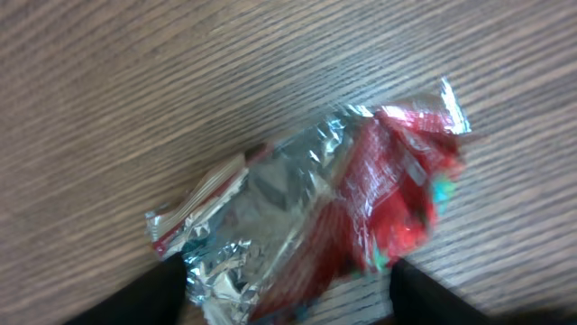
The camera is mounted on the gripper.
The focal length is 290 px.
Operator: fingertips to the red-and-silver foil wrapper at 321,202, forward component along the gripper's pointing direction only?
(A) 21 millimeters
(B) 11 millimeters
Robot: (A) 21 millimeters
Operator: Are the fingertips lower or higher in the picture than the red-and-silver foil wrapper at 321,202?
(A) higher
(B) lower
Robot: (B) lower
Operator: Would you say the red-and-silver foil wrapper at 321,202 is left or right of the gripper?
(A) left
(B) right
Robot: (B) right
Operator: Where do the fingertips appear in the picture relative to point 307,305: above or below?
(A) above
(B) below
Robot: (A) above
